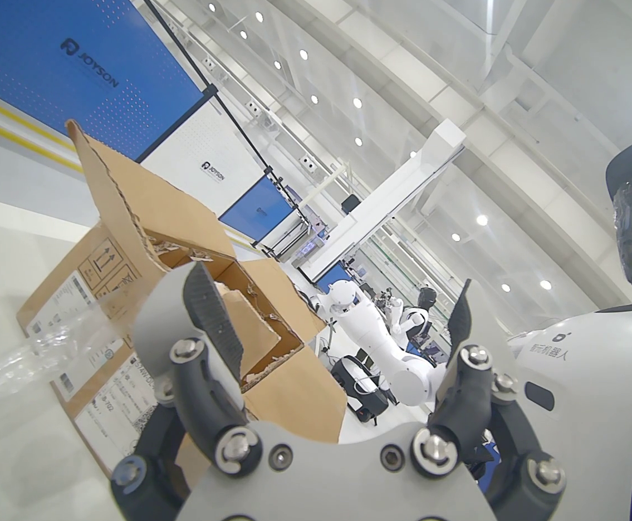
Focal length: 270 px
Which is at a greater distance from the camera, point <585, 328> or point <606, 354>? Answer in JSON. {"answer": "point <585, 328>"}
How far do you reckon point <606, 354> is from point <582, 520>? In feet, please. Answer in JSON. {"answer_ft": 0.6}
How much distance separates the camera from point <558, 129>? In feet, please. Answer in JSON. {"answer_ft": 12.6}
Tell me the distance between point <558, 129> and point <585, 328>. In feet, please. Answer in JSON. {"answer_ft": 17.9}
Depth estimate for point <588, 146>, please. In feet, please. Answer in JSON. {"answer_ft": 11.8}
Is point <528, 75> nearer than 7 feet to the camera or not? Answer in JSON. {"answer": false}
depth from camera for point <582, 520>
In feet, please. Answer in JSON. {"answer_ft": 0.7}
